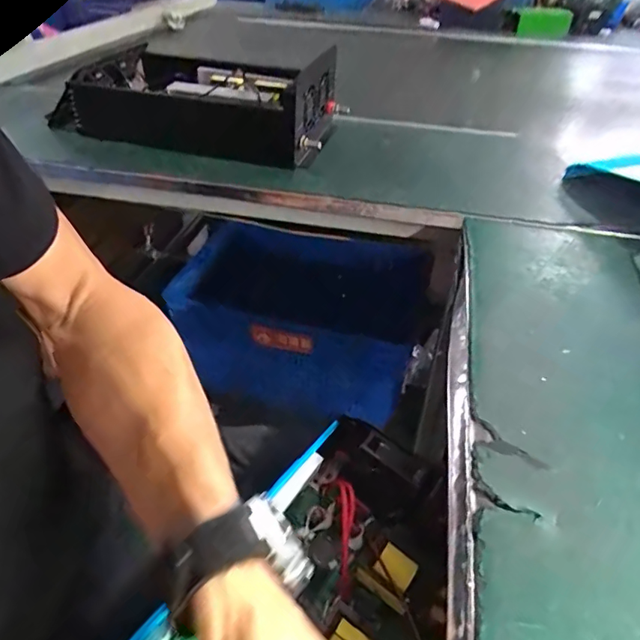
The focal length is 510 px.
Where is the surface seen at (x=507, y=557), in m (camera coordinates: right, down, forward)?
(0.098, 0.125, 0.266)

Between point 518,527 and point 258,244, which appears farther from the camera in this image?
point 258,244

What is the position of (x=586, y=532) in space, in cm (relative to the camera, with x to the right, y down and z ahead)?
(14.7, 11.7, 27.9)

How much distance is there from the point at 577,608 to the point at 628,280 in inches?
12.86

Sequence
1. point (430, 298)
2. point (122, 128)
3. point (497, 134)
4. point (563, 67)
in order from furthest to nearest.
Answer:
1. point (430, 298)
2. point (563, 67)
3. point (497, 134)
4. point (122, 128)

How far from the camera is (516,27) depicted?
55.72 inches

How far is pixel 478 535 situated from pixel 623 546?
7.8 cm

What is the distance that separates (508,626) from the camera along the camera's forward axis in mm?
240

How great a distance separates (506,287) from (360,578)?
28.8cm

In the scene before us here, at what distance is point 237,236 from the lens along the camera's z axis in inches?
52.61

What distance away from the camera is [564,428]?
332 millimetres

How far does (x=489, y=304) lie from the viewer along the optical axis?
46.4cm

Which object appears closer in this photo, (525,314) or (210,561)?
(210,561)

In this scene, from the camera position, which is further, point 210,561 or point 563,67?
point 563,67

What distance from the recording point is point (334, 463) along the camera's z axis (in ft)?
1.522

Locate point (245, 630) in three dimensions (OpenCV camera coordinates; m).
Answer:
(-0.030, 0.126, 0.206)

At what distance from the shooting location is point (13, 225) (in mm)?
292

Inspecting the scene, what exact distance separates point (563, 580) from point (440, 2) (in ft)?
5.559

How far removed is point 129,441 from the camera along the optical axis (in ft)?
0.955

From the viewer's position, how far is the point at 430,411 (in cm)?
68.5

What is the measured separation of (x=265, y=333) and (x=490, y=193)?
1.930 feet

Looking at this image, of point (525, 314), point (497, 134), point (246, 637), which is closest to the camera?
point (246, 637)

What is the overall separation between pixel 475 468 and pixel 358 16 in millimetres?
2044
